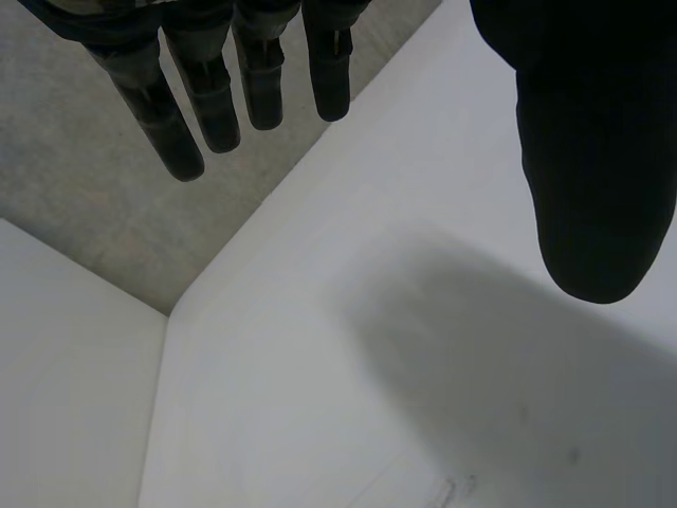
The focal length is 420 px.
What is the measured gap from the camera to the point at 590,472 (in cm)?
13.9

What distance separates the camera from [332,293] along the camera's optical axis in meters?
0.332

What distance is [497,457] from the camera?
0.163m

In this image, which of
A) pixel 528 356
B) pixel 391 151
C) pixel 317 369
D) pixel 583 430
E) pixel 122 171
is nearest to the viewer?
pixel 583 430

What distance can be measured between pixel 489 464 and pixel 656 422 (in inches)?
2.36

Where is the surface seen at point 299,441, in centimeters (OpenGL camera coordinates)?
(-2.4, -11.3, -25.3)

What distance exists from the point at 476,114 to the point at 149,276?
22.18 inches

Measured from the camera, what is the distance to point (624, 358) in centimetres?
15.2

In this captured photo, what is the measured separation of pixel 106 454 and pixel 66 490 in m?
0.054

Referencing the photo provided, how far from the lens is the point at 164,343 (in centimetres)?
62.1

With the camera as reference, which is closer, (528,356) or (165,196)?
(528,356)

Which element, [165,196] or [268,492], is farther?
[165,196]

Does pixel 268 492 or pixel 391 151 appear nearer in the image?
pixel 268 492

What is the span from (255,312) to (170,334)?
0.867ft

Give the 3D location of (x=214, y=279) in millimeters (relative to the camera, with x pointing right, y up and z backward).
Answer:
(-186, -33, -616)

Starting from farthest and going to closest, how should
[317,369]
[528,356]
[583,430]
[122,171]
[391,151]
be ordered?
[122,171] → [391,151] → [317,369] → [528,356] → [583,430]

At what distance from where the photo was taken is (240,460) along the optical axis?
0.950 feet

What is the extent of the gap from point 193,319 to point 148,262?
157 mm

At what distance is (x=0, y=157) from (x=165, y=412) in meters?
0.423

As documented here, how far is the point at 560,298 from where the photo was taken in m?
0.185

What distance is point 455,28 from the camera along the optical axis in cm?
51.8

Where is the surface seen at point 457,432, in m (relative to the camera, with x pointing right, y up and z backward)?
(0.052, -0.077, -0.182)

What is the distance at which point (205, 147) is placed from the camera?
631 mm
